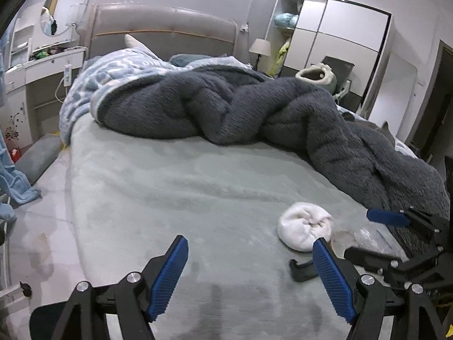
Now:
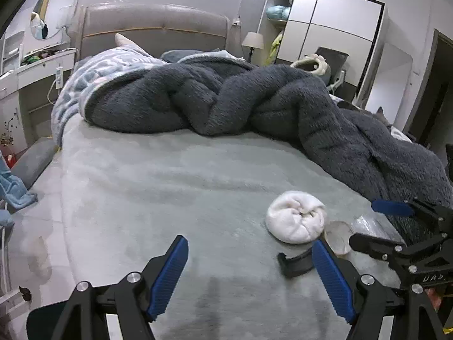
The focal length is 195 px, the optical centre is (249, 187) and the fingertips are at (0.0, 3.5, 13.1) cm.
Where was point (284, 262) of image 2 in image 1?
[295, 268]
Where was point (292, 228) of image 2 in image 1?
[303, 237]
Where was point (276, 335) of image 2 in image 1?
[282, 338]
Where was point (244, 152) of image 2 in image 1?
[255, 162]
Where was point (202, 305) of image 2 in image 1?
[214, 308]
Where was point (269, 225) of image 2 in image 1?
[281, 233]
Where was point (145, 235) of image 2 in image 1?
[164, 240]
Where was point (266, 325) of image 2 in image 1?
[274, 328]
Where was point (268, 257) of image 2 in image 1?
[280, 263]
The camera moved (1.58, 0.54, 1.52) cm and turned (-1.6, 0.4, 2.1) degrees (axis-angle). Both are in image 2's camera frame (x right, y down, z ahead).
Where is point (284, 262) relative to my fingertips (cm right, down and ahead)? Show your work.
Same point in image 1: (295, 268)
Lens distortion: too large to triangulate
Depth ≈ 16.4 cm
Right of the camera ≈ 3.2 cm
Down from the camera ≈ 6.7 cm
Offset = (right, down, depth) - fingertips = (3.2, 6.7, 16.4) - (0.0, 3.5, 13.1) = (3.2, 3.2, 3.3) cm
Between the fingers? no
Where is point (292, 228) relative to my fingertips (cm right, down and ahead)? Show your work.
Same point in image 1: (303, 237)
Lens distortion: too large to triangulate
Depth ≈ 18.7 cm
Right of the camera ≈ 4.3 cm
Down from the camera ≈ 4.1 cm
Offset = (right, down, depth) - fingertips = (4.3, 4.1, 18.7) - (0.0, 3.5, 13.1) = (4.3, 0.6, 5.6) cm
Between the fingers? no
